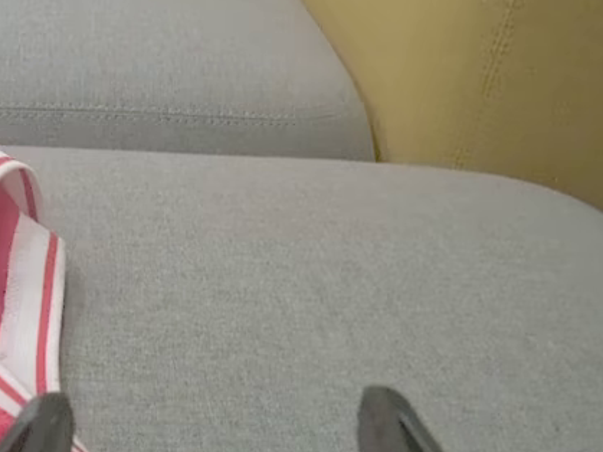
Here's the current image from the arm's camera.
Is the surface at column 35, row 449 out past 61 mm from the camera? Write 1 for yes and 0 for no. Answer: 1
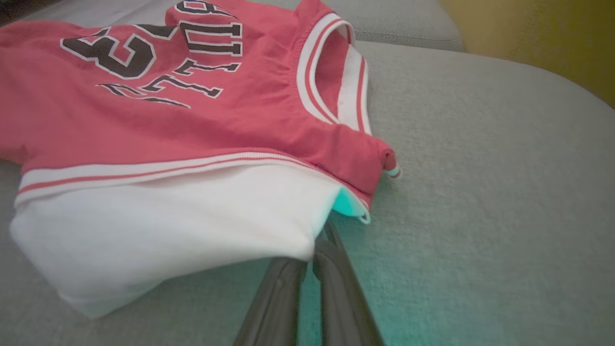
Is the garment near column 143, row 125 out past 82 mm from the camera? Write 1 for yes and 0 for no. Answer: 1
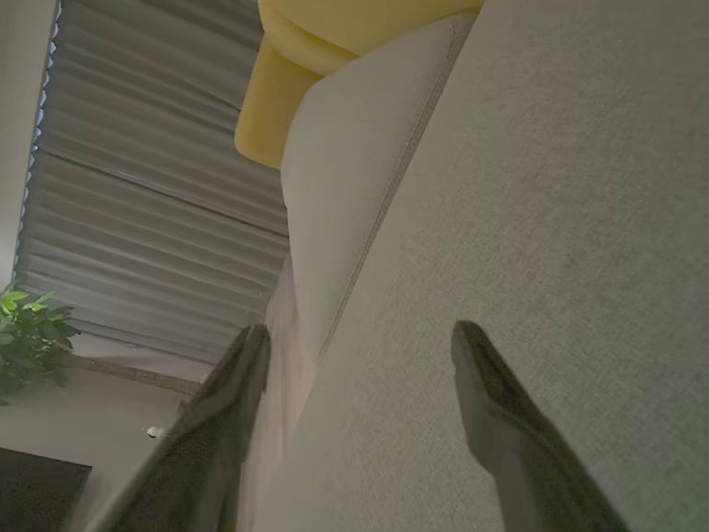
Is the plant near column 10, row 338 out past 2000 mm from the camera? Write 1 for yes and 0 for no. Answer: 1
